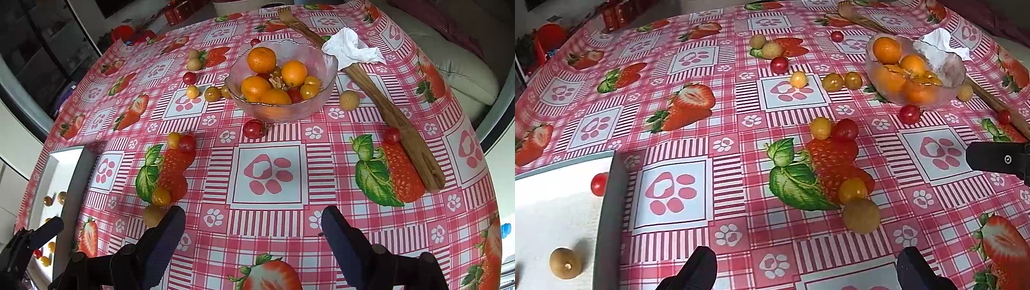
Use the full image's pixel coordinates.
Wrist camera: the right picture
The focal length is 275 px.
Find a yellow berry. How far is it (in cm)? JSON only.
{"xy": [852, 190], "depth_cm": 19.7}
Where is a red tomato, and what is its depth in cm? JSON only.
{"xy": [599, 184], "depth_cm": 19.1}
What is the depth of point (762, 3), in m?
0.53
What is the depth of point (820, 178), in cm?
22.5
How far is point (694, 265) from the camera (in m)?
0.09
